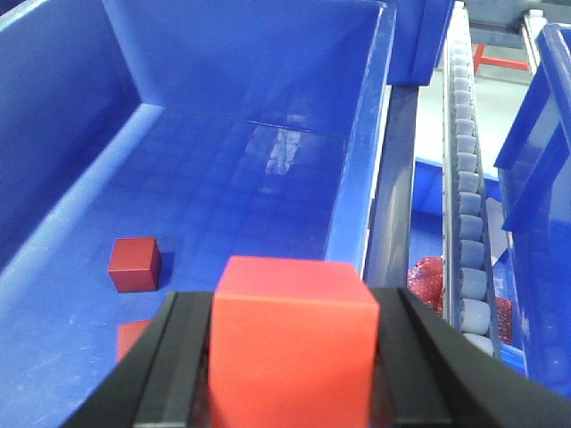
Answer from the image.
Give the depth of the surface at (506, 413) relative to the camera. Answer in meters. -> 0.061 meters
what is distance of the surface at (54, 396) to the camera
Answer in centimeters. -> 33.8 centimeters
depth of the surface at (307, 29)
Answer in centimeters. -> 48.2 centimeters
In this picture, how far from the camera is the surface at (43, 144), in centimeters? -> 46.3 centimeters
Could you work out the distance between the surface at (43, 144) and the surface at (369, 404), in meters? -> 0.469 meters
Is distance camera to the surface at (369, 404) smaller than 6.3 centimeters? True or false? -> False
